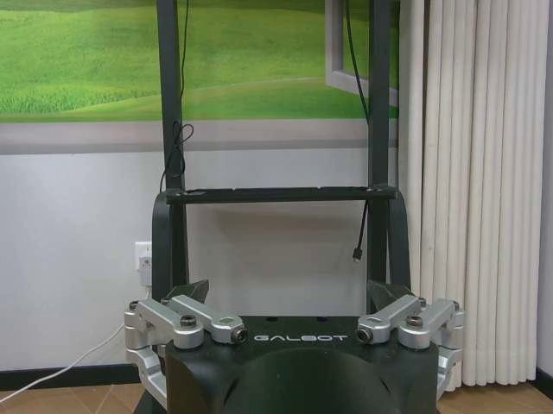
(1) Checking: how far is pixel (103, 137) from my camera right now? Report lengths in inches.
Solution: 36.5 inches
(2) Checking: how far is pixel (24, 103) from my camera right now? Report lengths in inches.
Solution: 35.4 inches
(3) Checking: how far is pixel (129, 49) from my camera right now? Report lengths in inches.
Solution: 35.6 inches
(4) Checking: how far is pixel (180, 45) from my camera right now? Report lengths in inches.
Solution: 36.0 inches
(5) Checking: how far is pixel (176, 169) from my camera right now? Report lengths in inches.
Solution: 32.6 inches
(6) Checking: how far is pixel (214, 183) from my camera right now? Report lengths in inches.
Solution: 38.1 inches
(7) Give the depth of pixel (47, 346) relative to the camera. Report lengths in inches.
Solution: 38.5 inches
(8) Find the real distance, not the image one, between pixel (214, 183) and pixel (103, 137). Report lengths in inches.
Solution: 12.9 inches
